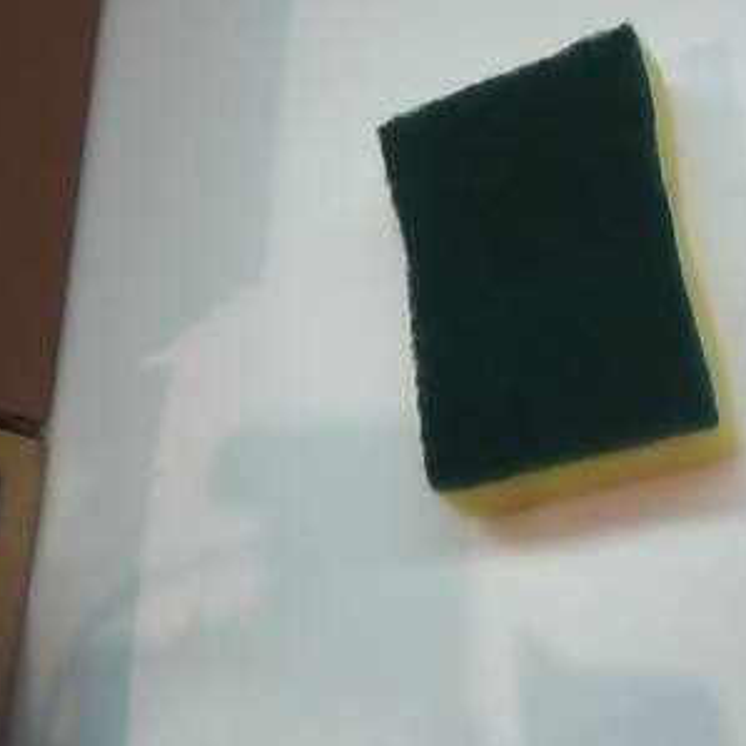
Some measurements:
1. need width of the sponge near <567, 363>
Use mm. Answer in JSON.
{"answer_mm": 67}
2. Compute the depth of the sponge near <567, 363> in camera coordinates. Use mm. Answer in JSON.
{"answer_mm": 265}
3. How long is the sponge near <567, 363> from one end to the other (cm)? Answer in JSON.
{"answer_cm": 10.7}
